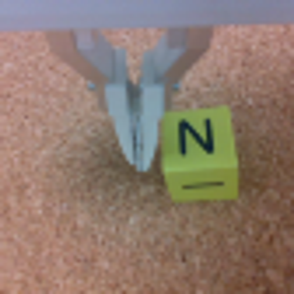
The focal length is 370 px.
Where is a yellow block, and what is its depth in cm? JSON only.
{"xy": [201, 162], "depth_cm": 16.9}
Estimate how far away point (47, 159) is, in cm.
22.8
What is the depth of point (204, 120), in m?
0.18
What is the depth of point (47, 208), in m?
0.21
